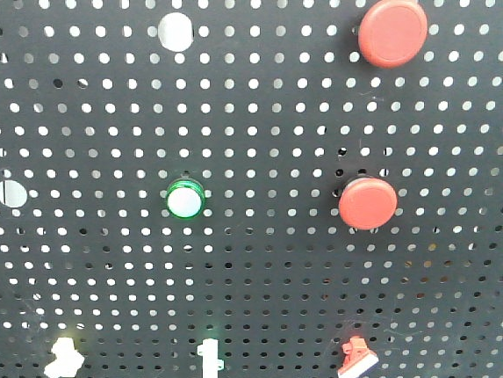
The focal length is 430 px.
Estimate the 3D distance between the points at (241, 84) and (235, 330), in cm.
20.5
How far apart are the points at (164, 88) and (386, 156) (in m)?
0.16
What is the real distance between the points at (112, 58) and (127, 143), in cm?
5.6
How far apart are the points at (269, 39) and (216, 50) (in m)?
0.03
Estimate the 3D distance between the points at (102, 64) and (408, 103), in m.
0.20
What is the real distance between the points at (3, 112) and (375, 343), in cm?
34.9
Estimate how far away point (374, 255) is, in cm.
34.2
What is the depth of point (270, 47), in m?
0.27
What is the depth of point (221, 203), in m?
0.32
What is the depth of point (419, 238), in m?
0.34
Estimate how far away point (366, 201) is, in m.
0.29
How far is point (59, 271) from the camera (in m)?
0.35
